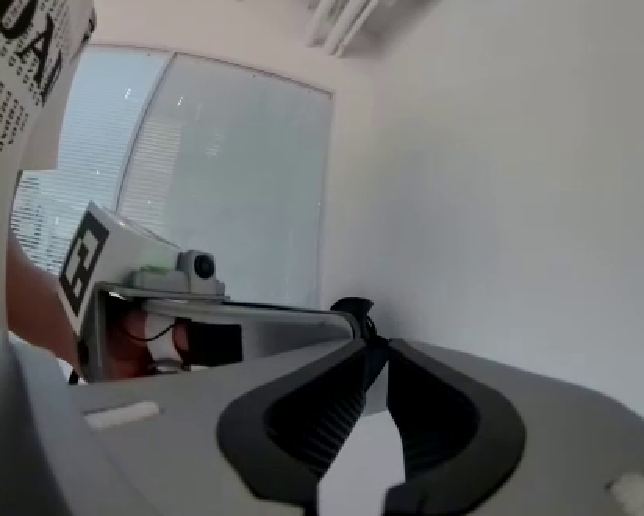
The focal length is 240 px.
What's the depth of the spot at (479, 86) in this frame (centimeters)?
67.7 centimeters
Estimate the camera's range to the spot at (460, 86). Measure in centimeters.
77.4 centimeters
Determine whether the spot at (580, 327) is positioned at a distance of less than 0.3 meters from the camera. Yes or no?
No
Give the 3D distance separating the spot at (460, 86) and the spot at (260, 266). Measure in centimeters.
139.6 centimeters
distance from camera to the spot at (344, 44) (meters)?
1.392 meters
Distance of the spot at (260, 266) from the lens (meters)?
1.368 meters
